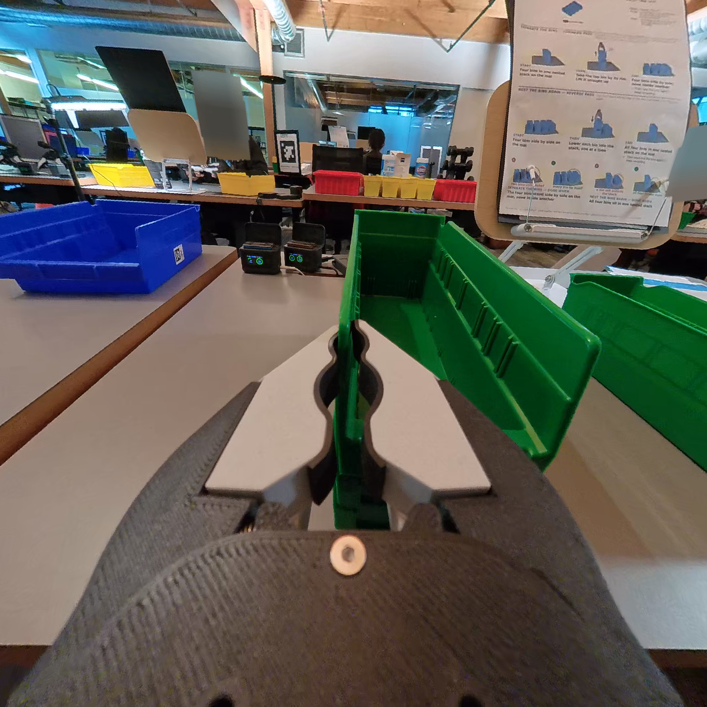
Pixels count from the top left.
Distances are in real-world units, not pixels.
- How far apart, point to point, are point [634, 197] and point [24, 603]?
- 79.9 cm.
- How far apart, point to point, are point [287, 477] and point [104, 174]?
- 239.4 cm.
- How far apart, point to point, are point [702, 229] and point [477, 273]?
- 315.8 cm.
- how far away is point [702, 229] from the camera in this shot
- 212.2 cm.
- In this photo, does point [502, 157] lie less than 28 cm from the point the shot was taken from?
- No.
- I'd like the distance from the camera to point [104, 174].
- 169.3 cm.
